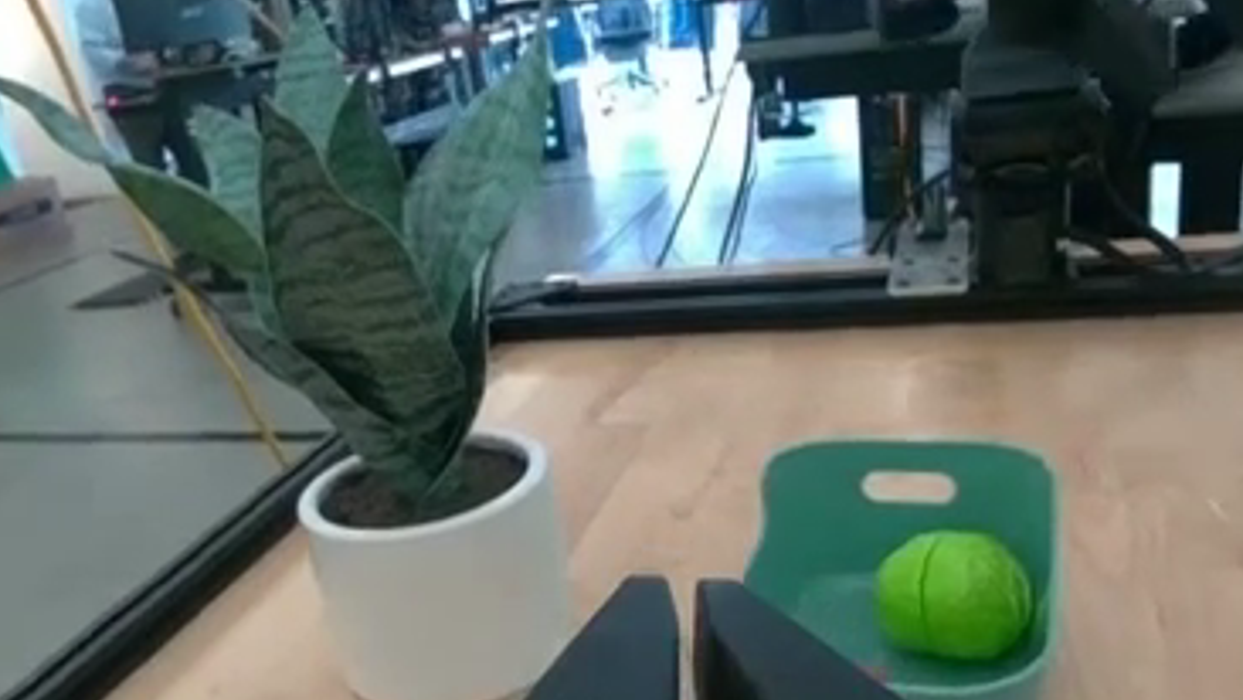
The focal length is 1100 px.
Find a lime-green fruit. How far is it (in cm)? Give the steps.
Pixel: (956, 589)
Edges: (956, 531), (956, 657)
Apparent span = 657 - 531 = 126 px
Real span ~ 4.2 cm
Depth = focal length * real span / apparent span = 1100 * 4.2 / 126 = 36.7 cm
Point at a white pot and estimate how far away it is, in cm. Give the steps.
Pixel: (449, 606)
Edges: (324, 601), (563, 551)
Apparent span = sqrt((563 - 324)**2 + (601 - 551)**2) = 244 px
Real span ~ 8.9 cm
Depth = focal length * real span / apparent span = 1100 * 8.9 / 244 = 40.1 cm
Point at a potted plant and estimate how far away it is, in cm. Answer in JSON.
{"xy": [358, 246], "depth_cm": 32.2}
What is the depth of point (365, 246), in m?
0.322
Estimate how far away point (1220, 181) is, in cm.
96.7
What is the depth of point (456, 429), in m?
0.386
